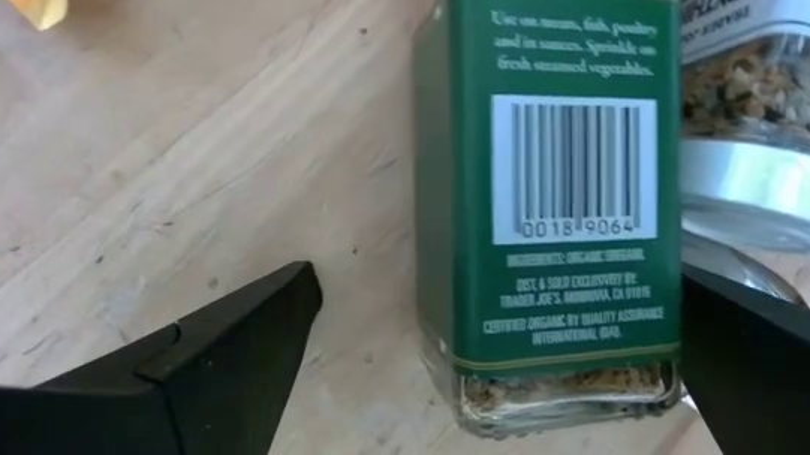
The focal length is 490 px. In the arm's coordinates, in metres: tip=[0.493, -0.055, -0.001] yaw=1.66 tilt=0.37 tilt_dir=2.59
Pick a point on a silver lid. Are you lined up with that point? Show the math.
Silver lid: at (774, 199)
Going straight down, the gripper lands at: (475, 275)
Offset right in the picture: about 0.044 m
Offset up in the picture: about 0.018 m
Picture right, in the arm's axes = (cos(yaw), sin(yaw)) = (cos(1.66), sin(1.66)) = (-0.089, 0.996)
Picture up, in the arm's axes = (-sin(yaw), cos(yaw)) = (-0.996, -0.089)
Move = offset right * picture right + offset up * picture up = 0.044 * (-0.089, 0.996) + 0.018 * (-0.996, -0.089) = (-0.022, 0.042) m
Goal = tip + move = (0.493, -0.055) + (-0.022, 0.042) = (0.471, -0.013) m
Distance to move = sqrt((-0.022)^2 + 0.042^2) = 0.047 m
Lined up (within 0.02 m)? 0.047 >= 0.02, so no
